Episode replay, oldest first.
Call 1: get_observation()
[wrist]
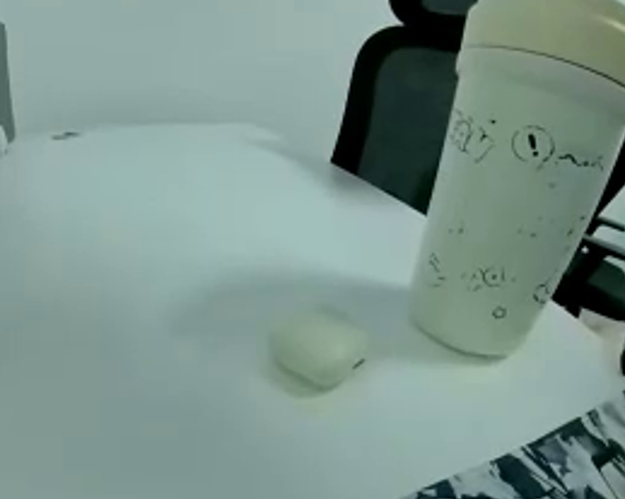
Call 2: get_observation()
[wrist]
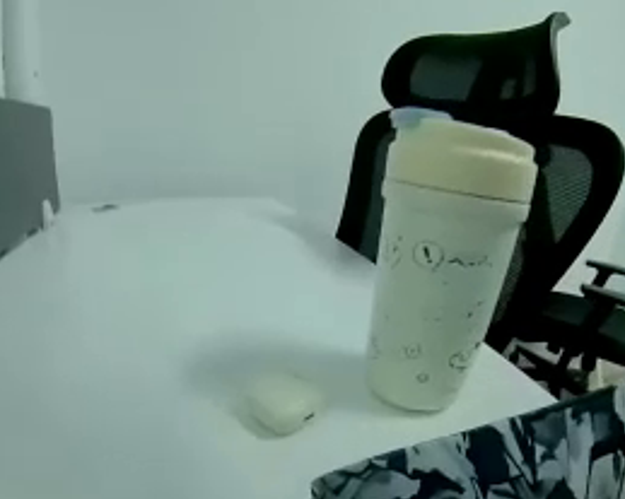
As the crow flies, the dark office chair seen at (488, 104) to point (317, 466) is 53.6 centimetres.
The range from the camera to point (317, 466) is 18.3 centimetres.
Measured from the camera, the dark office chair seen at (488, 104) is 51.4 centimetres away.
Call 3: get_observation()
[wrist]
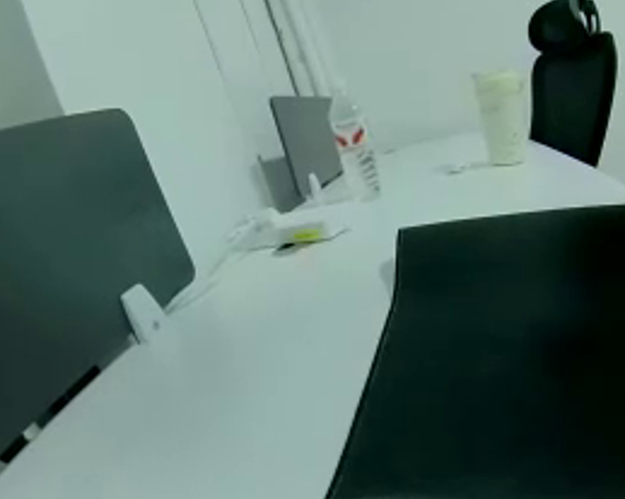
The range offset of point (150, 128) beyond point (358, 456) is 45.4 centimetres.
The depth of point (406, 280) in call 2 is 21.7 centimetres.
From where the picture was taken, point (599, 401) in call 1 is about 17.5 centimetres away.
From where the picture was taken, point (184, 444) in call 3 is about 19.8 centimetres away.
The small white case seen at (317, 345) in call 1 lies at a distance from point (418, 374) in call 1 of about 5.8 centimetres.
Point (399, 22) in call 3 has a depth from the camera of 148.0 centimetres.
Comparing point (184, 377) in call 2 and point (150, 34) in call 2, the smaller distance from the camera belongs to point (184, 377) in call 2.
